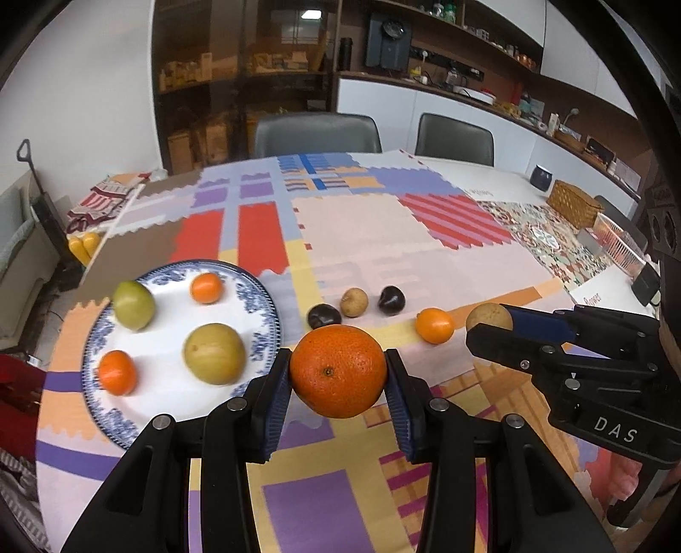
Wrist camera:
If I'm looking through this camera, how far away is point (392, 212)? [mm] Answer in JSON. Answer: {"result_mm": 412}
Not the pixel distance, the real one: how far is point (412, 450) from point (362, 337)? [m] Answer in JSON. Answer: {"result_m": 0.051}
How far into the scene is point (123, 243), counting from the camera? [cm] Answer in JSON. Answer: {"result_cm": 31.6}
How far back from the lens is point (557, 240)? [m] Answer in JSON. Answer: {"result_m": 0.440}
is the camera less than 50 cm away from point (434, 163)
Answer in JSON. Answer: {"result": false}
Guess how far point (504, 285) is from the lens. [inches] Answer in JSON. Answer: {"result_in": 12.0}
